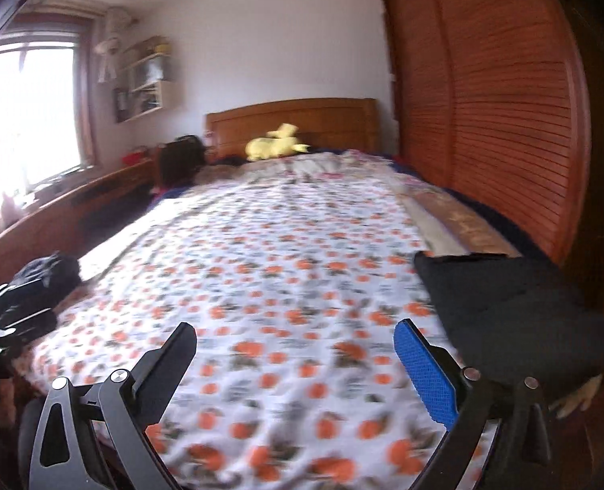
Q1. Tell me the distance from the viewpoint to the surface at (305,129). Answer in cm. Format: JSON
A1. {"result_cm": 189.3}

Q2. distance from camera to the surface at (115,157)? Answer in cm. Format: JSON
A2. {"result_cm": 173.7}

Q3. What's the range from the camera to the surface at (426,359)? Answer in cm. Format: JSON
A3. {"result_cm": 7.8}

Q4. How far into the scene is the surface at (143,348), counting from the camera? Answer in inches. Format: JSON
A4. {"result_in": 13.0}

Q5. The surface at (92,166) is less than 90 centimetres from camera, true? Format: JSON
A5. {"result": false}

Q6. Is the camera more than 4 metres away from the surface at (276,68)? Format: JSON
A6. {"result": false}

